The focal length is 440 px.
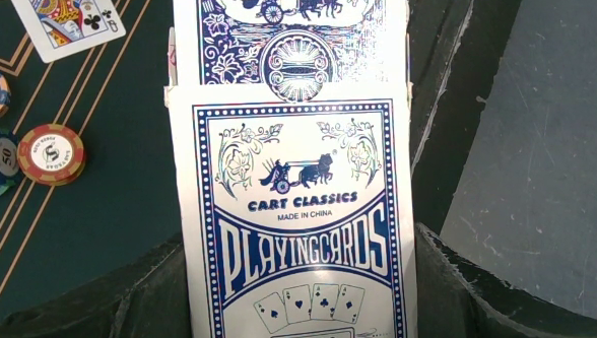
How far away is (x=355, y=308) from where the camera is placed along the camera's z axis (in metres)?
0.078

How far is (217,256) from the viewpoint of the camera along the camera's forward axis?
113 mm

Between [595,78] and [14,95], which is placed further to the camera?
[595,78]

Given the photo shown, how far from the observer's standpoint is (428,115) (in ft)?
1.298

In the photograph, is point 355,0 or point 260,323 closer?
point 260,323

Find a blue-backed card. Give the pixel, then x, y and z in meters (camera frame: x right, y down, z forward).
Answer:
[287, 1], at (-0.003, -0.045, 0.115)

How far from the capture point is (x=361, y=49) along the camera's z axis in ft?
0.391

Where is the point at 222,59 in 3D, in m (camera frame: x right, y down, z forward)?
(-0.019, -0.028, 0.112)

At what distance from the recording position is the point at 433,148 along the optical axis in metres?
0.394

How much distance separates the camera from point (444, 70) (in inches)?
15.79

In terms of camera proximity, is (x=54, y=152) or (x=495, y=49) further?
(x=495, y=49)

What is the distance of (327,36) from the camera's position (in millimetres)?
117

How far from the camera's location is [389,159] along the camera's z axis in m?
0.121

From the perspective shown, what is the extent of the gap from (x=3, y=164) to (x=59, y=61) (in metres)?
0.087

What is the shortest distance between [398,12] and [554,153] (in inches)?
14.93

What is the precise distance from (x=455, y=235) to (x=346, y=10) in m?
0.324

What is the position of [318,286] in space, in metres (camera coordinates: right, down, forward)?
(0.006, 0.031, 0.118)

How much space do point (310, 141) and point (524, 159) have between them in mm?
370
